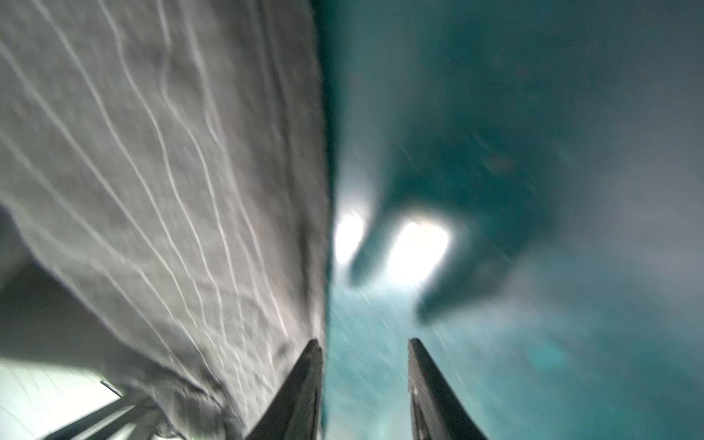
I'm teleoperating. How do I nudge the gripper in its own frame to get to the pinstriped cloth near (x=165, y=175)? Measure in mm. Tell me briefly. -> Move the gripper 71 millimetres left, 58 millimetres up and 28 millimetres forward.
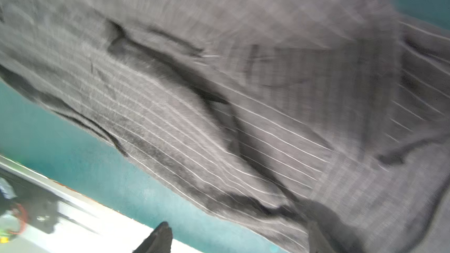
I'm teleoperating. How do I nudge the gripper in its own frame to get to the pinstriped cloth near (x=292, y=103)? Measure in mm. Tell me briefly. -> Move the gripper 61 millimetres right, 31 millimetres up and 106 millimetres forward.
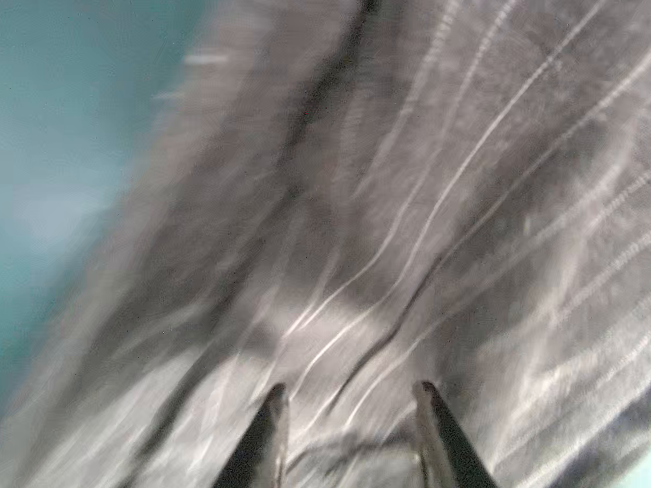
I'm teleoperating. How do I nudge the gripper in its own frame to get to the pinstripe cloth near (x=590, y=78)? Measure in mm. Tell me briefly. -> Move the gripper 53 millimetres right, 76 millimetres up and 20 millimetres forward.
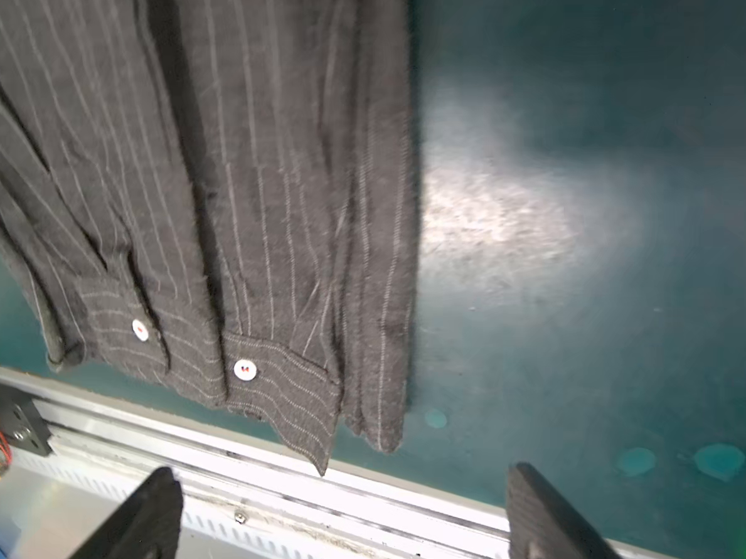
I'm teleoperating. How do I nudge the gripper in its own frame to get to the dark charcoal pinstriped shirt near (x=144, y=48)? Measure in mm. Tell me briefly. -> Move the gripper 60 millimetres left, 81 millimetres up and 92 millimetres forward.
